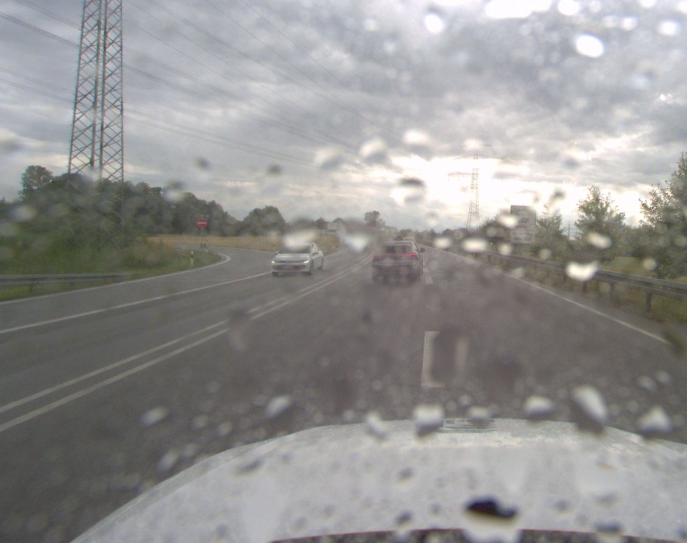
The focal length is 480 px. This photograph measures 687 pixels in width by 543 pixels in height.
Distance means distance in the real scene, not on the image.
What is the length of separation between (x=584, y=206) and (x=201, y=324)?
23.2m

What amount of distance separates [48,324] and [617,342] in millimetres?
10588

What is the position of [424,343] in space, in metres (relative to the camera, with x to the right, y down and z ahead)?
(1.22, 1.03, 7.06)

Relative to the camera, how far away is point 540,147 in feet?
87.0

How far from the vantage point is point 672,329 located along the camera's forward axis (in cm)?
706

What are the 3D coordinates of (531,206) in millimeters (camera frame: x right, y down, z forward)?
(11437, -3864, 27528)

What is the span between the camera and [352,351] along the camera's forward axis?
6.97 meters

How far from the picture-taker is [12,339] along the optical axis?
9.62 m

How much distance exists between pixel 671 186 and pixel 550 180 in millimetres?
11152

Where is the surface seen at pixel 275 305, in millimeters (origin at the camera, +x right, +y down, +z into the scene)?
(-1532, 786, 12540)

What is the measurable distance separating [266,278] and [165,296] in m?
6.19

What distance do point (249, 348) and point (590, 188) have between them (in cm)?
2534

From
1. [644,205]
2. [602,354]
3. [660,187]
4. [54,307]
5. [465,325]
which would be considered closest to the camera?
[602,354]

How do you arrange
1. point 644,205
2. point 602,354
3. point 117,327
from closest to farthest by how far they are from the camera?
point 602,354 → point 117,327 → point 644,205

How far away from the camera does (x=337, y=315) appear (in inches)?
410

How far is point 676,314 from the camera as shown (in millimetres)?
8544

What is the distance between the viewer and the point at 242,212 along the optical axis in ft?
139

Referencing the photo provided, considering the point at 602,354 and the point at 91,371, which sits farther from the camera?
the point at 91,371

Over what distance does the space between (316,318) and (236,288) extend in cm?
781

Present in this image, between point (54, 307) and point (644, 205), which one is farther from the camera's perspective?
point (644, 205)

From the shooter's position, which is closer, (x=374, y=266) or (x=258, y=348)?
(x=258, y=348)

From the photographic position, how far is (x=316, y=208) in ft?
144

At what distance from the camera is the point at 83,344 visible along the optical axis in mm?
8715
